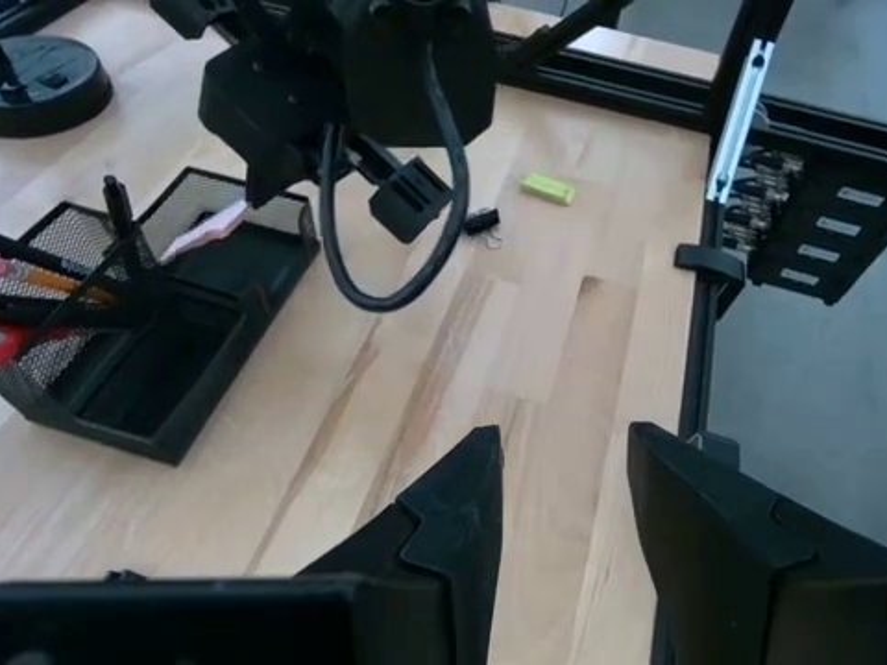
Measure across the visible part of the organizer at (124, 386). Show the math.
Real span ≈ 21.1 cm
Opposite edges: (39, 421), (202, 172)
Span in pixels = sqrt((202 - 39)^2 + (421 - 172)^2) = 298 px
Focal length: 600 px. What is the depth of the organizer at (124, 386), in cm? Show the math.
Distance = focal length * real span / span in pixels = 600 * 21.1 / 298 = 42.5 cm
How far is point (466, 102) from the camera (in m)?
0.232
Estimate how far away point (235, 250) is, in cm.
47.3
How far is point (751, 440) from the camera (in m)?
1.406
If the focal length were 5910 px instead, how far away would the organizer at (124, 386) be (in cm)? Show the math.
Distance = focal length * real span / span in pixels = 5910 * 21.1 / 298 = 418.5 cm
